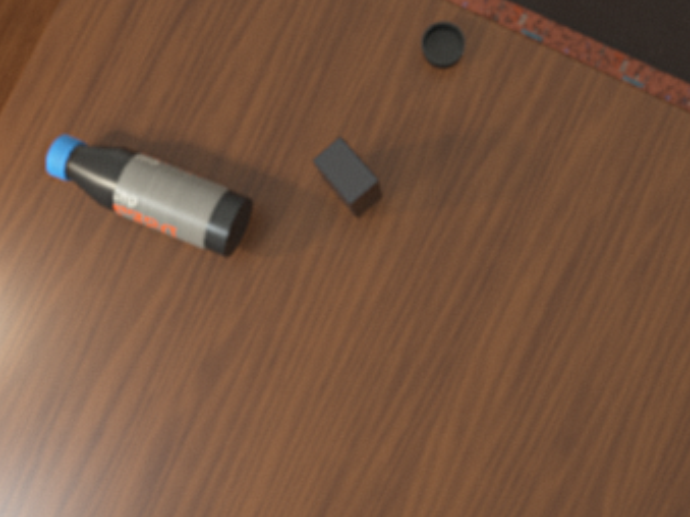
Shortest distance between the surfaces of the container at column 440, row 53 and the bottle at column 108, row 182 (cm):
16.2 cm
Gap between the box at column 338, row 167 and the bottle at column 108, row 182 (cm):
5.1 cm
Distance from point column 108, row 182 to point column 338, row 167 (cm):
15.9 cm
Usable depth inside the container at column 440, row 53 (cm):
1.2 cm
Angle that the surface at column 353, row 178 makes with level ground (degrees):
0°
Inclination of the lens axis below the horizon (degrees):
82°
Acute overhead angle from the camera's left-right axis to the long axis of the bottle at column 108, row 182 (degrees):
23°
